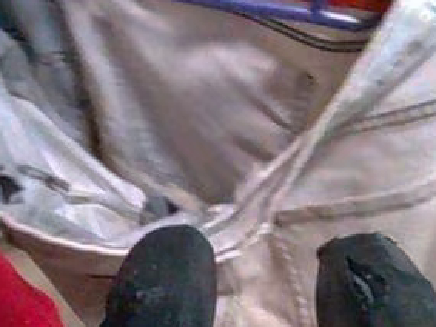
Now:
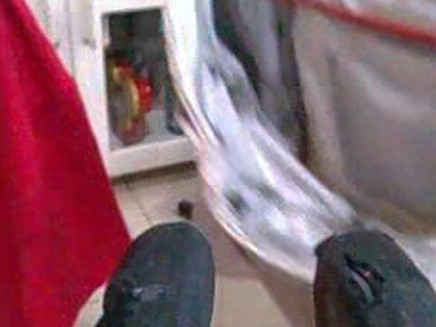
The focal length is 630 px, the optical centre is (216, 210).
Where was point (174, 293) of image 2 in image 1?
on the gripper
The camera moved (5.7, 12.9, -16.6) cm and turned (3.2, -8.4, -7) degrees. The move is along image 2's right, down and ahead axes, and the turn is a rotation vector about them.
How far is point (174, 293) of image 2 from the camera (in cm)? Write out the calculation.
In image 1: it moves with the camera, so can't triangulate
Depth ~ 7.5 cm
